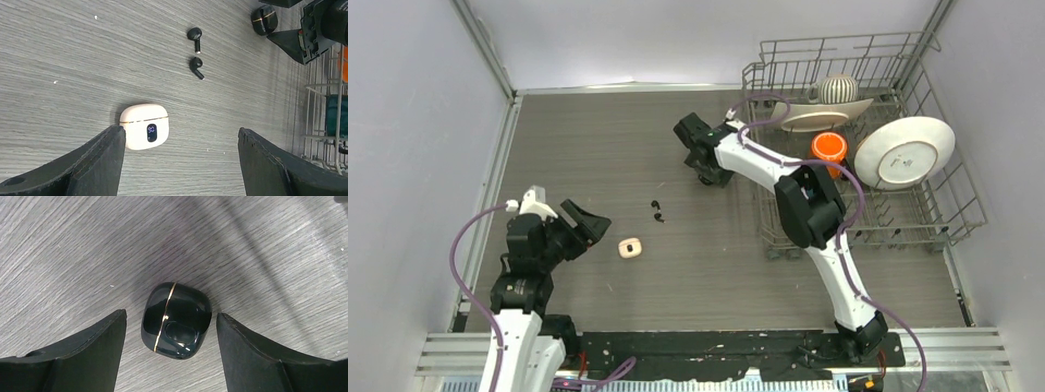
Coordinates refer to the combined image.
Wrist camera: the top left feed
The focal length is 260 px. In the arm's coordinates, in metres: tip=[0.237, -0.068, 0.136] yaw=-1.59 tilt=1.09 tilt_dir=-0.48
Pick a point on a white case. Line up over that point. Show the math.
White case: at (145, 126)
Going straight down, the gripper lands at: (95, 122)
Error right in the picture ≈ 0.040 m
Error up in the picture ≈ -0.005 m
Picture right, in the arm's axes = (cos(yaw), sin(yaw)) = (cos(-1.59), sin(-1.59)) = (-0.019, -1.000)
Picture up, in the arm's axes = (-sin(yaw), cos(yaw)) = (1.000, -0.019)
Move = error right × picture right + error up × picture up = 0.040 × (-0.019, -1.000) + (-0.005) × (1.000, -0.019) = (-0.006, -0.040) m
Target = tip + move = (0.237, -0.068) + (-0.006, -0.040) = (0.231, -0.108) m
Length of the move = √((-0.006)² + (-0.040)²) = 0.040 m
Lined up already (within 0.02 m)? 0.040 ≥ 0.02, so no
